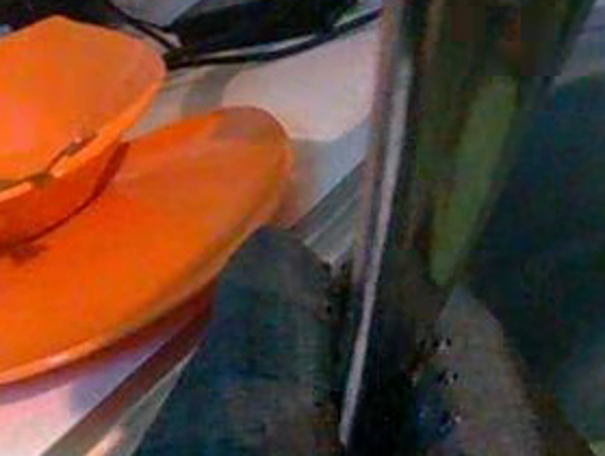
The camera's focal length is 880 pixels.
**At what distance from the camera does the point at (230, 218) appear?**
36.6 cm

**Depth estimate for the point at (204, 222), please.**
37.4 cm

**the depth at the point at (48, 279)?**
39.2 cm

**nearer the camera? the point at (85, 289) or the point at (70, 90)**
The point at (85, 289)

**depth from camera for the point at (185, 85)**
58.6 cm

